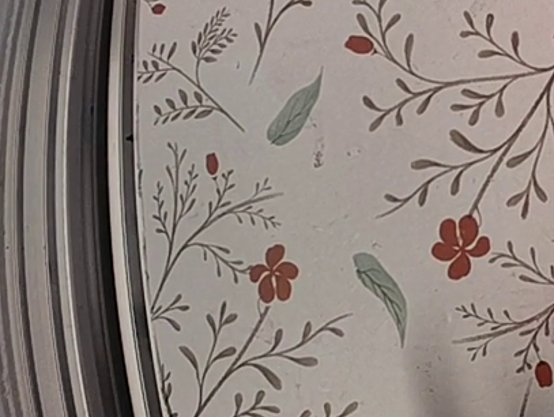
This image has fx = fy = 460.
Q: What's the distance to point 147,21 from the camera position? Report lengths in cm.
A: 20.4 centimetres
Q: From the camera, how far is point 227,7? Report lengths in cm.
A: 18.4 centimetres
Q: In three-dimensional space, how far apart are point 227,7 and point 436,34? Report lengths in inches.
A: 3.5 inches
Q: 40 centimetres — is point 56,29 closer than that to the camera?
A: Yep
